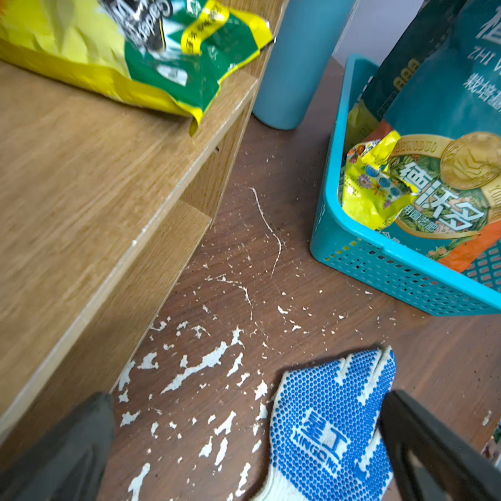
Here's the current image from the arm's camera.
fingertip line-up move for the blue dotted glove - 0.076 m right; 0.175 m down.
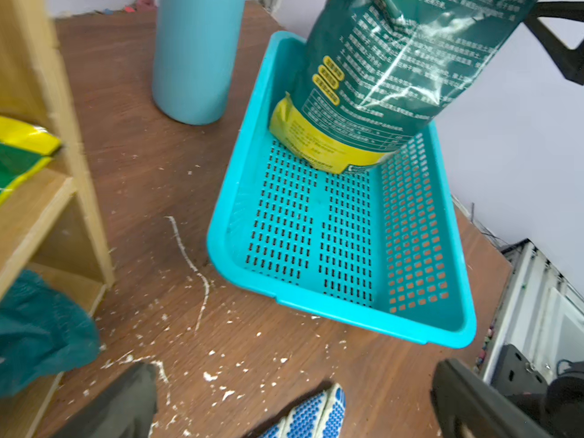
fingertip line-up move for the bag at x=428, y=1 - 0.128 m right; 0.117 m up.
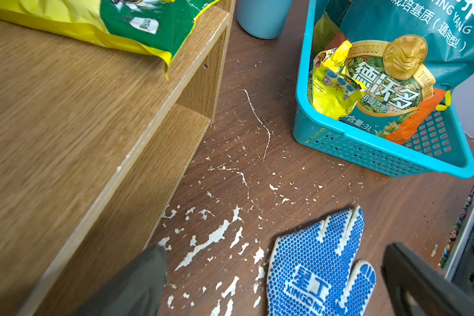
fingertip line-up move for the blue dotted glove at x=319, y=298 - 0.054 m right; 0.188 m down.
